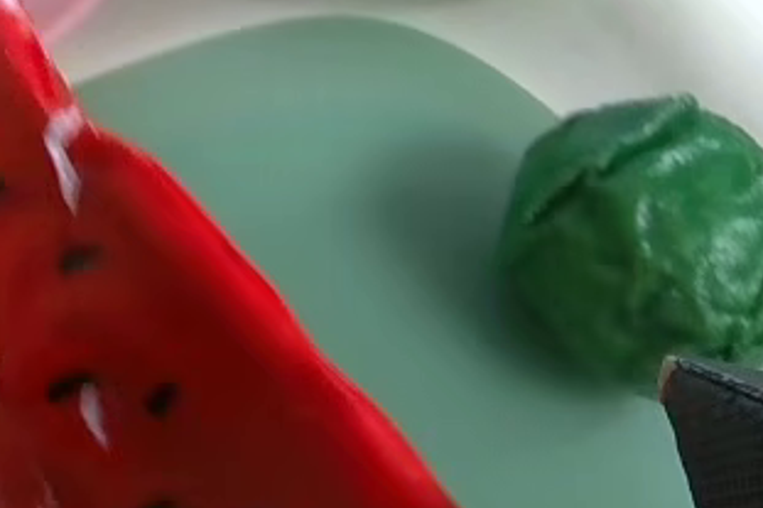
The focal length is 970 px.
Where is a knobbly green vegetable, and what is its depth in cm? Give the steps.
Position in the image: (658, 236)
Edge pixels: (561, 344), (759, 147)
Size in the image = √((759 - 561)² + (344 - 147)²) = 279 px
Real size ≈ 5.3 cm
Distance from the camera = focal length · real size / size in the image = 970 · 5.3 / 279 = 18.4 cm
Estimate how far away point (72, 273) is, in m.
0.102
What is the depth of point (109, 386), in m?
0.105
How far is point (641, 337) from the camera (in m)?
0.178
